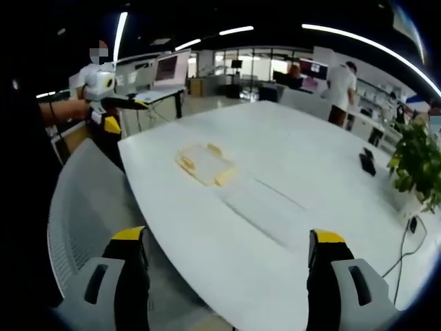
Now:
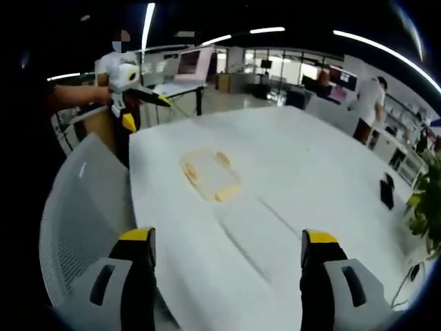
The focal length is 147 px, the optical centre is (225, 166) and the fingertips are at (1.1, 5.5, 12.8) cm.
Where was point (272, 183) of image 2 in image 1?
[263, 165]
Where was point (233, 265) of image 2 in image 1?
[248, 237]
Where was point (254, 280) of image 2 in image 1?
[269, 247]
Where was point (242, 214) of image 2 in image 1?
[243, 193]
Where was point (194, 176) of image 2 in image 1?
[192, 166]
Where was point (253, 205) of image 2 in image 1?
[252, 184]
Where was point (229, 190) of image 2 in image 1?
[226, 175]
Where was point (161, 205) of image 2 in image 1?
[164, 195]
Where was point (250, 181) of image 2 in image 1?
[243, 165]
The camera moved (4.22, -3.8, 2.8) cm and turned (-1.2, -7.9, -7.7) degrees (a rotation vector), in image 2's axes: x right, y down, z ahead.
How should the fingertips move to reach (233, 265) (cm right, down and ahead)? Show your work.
Match in image 1: (248, 237)
Lens distortion: too large to triangulate
Depth by eye ~ 20.3 cm
Right of the camera ~ 1.3 cm
Down from the camera ~ 16.3 cm
Offset = (right, down, depth) - fingertips = (1.3, 16.3, 20.3) - (1.1, 5.5, 12.8) = (0.2, 10.8, 7.5) cm
Between the fingers? no
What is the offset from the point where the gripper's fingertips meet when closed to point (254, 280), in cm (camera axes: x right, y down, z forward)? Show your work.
Match in image 1: (269, 247)
Lens distortion: too large to triangulate
Depth by eye ~ 18.0 cm
Right of the camera ~ 4.6 cm
Down from the camera ~ 18.3 cm
Offset = (right, down, depth) - fingertips = (4.6, 18.3, 18.0) - (1.1, 5.5, 12.8) = (3.5, 12.8, 5.2) cm
Between the fingers? no
